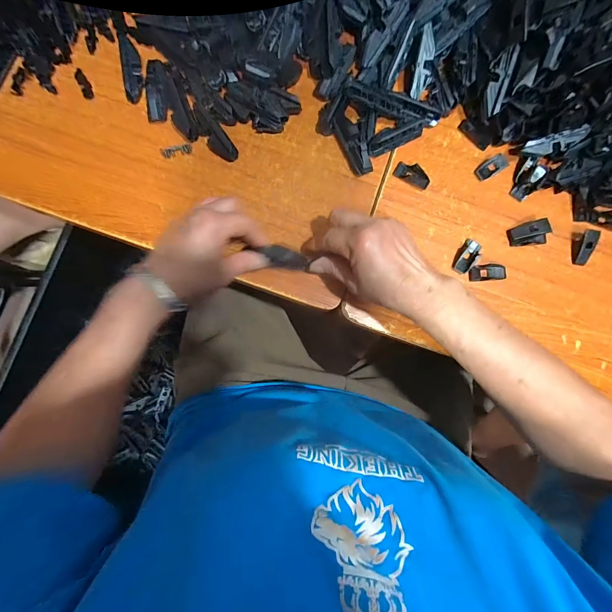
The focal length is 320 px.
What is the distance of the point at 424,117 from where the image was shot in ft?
1.25

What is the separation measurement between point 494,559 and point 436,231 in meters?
0.31

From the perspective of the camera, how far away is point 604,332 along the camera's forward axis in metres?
0.38

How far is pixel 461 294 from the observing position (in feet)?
0.94

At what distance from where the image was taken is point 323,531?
188mm

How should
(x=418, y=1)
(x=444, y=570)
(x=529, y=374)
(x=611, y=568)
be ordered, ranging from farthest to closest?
(x=418, y=1) → (x=529, y=374) → (x=611, y=568) → (x=444, y=570)

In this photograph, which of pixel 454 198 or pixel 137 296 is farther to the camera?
pixel 454 198

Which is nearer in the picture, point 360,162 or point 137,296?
point 137,296

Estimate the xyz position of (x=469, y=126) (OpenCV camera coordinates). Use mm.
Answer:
(198, -216, 386)

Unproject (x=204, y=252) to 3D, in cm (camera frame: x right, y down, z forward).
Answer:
(-9.0, -4.7, 28.1)

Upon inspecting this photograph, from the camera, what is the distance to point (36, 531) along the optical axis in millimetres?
226

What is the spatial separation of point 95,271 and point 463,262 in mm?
743

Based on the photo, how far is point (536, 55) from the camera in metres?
0.33

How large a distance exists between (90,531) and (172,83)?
1.487 ft

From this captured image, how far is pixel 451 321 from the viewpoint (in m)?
0.28

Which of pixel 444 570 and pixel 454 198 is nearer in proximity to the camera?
pixel 444 570

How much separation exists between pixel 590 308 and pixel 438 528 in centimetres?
34.3

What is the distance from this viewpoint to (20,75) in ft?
1.24

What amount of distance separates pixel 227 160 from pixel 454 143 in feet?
0.90

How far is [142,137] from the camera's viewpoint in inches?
14.88

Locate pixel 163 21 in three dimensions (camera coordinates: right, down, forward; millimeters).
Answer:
(-166, -332, 373)

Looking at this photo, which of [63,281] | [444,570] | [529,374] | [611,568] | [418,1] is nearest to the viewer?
[444,570]
